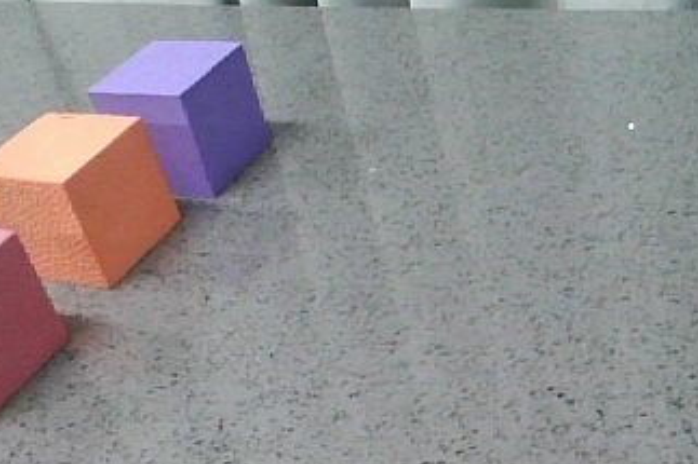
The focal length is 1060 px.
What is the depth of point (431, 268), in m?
0.468
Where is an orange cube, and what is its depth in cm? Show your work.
Pixel: (81, 186)
Opposite edges: (30, 124), (138, 259)
Apparent span = √((138 - 30)² + (259 - 124)²) = 173 px
Real span ≈ 8.4 cm
Depth = focal length · real span / apparent span = 1060 · 8.4 / 173 = 51.5 cm
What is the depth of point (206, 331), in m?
0.464
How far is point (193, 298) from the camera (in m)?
0.485
